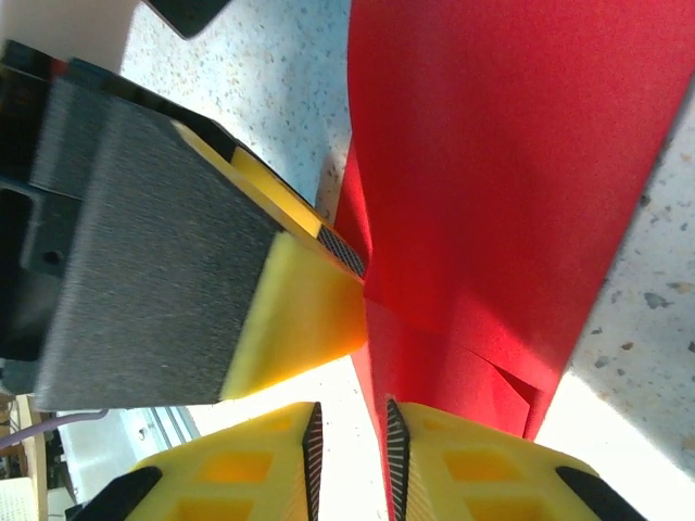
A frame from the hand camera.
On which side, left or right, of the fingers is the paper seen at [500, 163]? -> My answer: right.
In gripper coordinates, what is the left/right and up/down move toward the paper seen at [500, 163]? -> It's 3.8cm to the right and 4.7cm up in the gripper's frame.
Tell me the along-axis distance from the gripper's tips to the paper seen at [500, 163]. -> Approximately 4.4cm.
